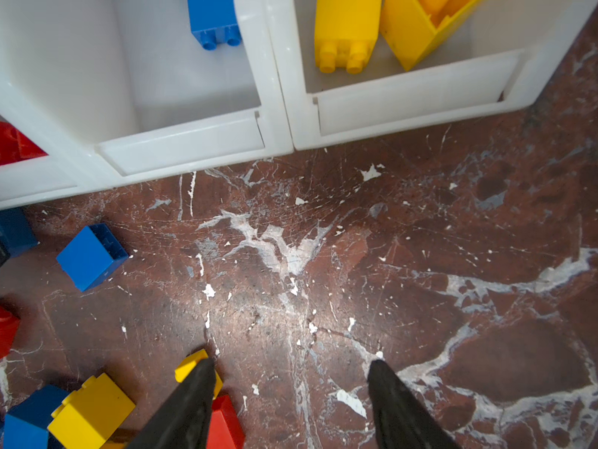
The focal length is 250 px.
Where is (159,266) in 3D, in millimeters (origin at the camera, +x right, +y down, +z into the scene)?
(-109, 31, 193)

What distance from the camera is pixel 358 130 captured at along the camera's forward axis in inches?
5.32

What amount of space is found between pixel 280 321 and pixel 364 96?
0.488 feet

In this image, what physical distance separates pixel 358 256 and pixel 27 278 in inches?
10.89

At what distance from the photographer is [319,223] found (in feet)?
0.583

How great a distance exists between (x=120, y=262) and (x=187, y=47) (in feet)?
0.513

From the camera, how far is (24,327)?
213 millimetres

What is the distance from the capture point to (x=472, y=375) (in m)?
0.181

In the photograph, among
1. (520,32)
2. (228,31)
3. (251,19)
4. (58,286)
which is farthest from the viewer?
(58,286)

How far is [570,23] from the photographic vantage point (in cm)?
10.3

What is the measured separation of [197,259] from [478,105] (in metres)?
0.194

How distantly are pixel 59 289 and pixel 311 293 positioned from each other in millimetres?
212

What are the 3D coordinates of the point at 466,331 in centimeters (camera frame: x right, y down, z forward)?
(11.4, 6.8, 17.7)

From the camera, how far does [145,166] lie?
14.5cm

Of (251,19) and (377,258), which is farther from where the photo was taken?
(377,258)

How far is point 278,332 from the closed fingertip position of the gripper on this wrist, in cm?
10.0

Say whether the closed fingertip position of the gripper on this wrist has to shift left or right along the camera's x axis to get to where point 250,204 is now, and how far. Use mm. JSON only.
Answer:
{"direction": "left", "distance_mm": 30}

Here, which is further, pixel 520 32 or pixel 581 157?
pixel 581 157

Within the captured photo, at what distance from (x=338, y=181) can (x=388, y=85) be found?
6.4 cm

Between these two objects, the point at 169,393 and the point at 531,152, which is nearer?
the point at 531,152

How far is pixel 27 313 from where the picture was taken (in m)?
0.211

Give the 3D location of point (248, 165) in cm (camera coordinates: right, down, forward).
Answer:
(-3.6, -3.9, 17.7)

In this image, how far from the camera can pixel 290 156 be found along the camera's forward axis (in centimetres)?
17.4

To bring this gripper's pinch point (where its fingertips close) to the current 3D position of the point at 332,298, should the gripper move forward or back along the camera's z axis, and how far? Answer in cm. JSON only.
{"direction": "forward", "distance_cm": 8.9}

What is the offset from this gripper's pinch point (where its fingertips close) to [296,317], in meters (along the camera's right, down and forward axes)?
(0.003, 0.014, 0.094)

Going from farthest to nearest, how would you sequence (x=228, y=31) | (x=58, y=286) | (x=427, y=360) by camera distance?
(x=58, y=286)
(x=427, y=360)
(x=228, y=31)

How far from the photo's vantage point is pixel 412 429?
0.207 ft
